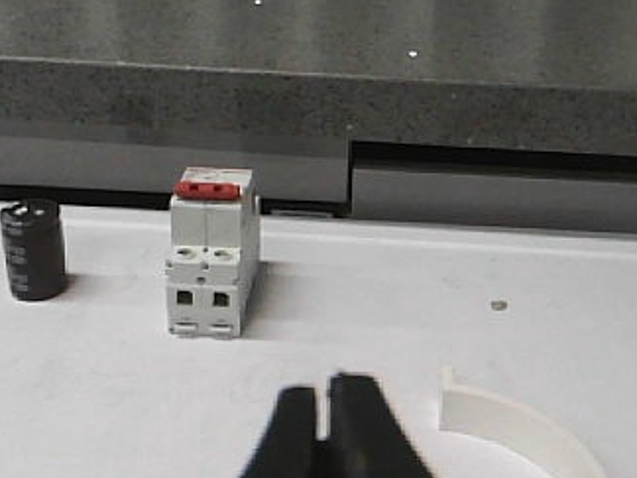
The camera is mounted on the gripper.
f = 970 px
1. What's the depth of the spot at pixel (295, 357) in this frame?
47.0 centimetres from the camera.
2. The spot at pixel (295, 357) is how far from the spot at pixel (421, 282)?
Roughly 9.9 centimetres.
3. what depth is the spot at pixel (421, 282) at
Close to 53.4 centimetres.
